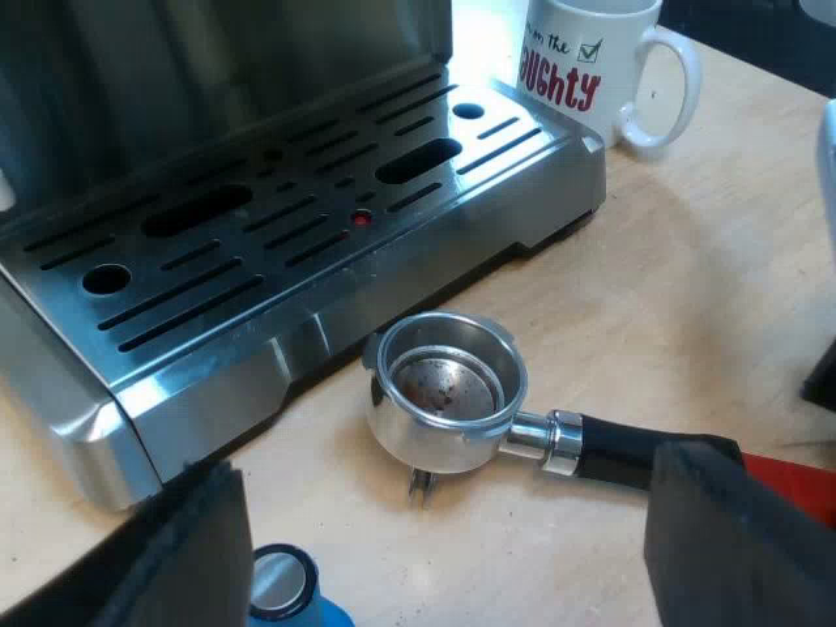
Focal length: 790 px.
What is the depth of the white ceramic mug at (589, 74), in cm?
50.2
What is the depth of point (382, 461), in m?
0.347
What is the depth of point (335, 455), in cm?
34.8
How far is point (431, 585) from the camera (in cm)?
30.8
